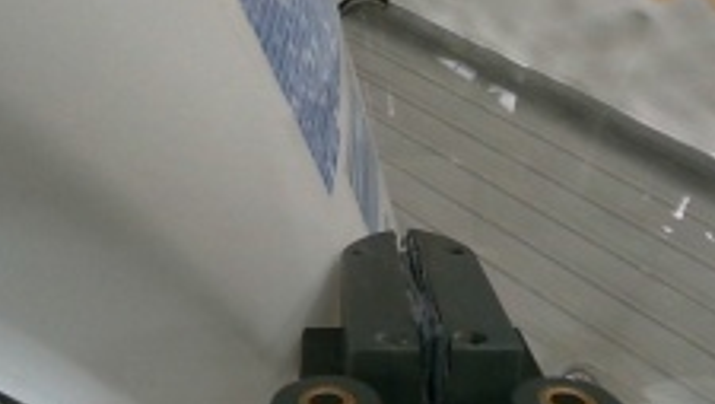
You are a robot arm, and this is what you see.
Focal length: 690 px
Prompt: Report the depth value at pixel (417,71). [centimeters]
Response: Approx. 21.6 centimetres.

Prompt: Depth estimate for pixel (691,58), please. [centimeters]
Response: Approx. 16.9 centimetres.

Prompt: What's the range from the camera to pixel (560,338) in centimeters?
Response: Approx. 16.6 centimetres.

